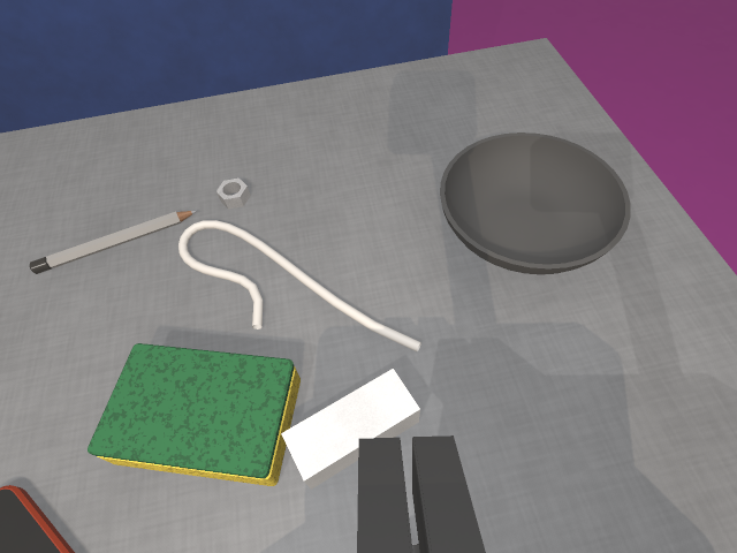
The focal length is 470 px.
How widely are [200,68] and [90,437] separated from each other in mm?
595

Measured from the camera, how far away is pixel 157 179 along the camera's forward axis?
359 mm

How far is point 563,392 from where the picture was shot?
25.0 cm

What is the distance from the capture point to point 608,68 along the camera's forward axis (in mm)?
1908

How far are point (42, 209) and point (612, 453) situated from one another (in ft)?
1.330

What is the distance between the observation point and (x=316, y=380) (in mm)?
261

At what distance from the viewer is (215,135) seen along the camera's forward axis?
38.4 centimetres

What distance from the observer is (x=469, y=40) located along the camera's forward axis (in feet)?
6.807

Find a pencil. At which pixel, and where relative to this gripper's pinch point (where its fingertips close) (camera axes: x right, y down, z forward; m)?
(108, 241), offset (-0.188, -0.083, 0.169)

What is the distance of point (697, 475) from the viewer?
224 millimetres

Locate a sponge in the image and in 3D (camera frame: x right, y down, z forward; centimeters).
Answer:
(199, 414), at (-8.2, 6.7, 22.7)

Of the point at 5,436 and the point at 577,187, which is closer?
the point at 5,436

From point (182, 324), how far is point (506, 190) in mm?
232

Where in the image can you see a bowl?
(534, 203)

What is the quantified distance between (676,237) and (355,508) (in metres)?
0.258

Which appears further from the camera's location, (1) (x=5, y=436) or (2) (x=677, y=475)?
(1) (x=5, y=436)

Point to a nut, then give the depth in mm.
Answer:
(232,188), 343 mm

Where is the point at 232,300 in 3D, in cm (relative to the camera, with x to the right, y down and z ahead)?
(-8.6, 1.5, 29.4)

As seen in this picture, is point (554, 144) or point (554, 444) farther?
point (554, 144)

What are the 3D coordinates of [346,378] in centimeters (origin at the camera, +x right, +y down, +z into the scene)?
(-1.3, 5.7, 26.1)

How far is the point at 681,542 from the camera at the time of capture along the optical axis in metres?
0.209

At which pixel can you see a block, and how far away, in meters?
(347, 423), 0.226 meters
